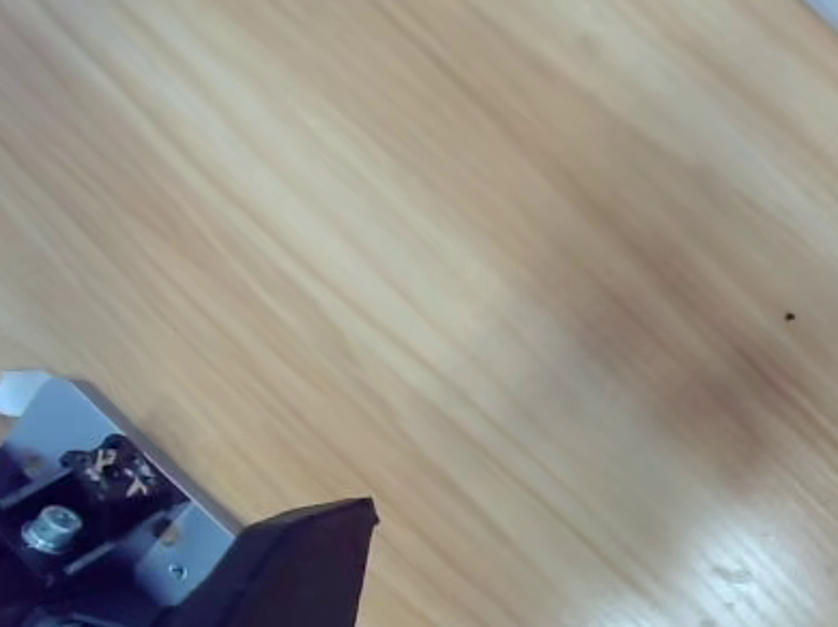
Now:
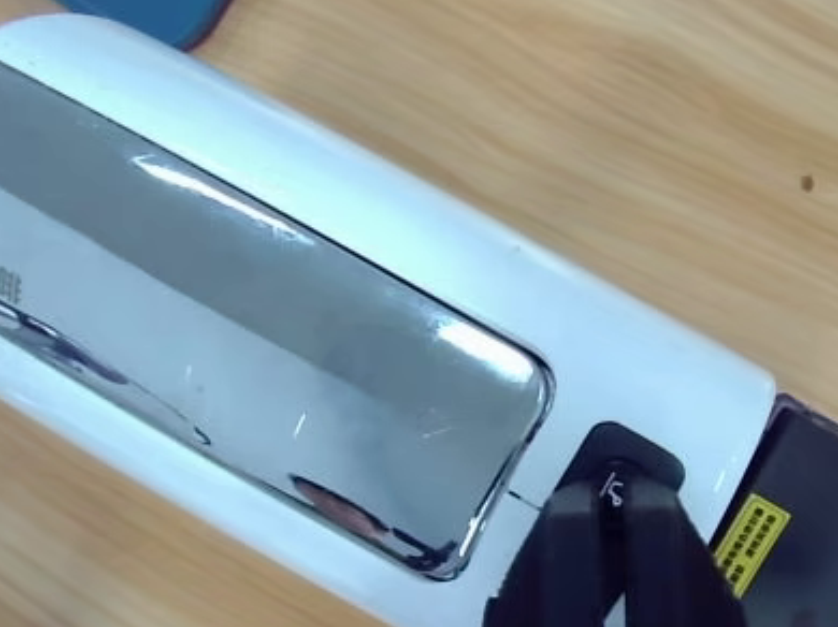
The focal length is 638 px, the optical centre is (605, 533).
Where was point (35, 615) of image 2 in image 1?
[30, 15]
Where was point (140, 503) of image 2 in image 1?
out of view
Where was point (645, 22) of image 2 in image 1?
out of view
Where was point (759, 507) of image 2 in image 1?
out of view
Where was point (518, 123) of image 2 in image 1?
out of view
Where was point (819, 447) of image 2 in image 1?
out of view
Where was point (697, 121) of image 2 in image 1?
out of view
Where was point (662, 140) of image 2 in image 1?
out of view
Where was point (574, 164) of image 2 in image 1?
out of view
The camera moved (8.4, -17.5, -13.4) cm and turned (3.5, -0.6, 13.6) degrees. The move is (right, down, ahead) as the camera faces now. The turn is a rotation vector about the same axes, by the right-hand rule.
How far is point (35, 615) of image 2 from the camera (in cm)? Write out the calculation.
Match in image 1: (30, 15)
Lens distortion: too large to triangulate
Depth: about 37.4 cm
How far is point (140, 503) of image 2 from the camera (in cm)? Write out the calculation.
Match in image 1: out of view, so can't triangulate
Depth: about 36.3 cm
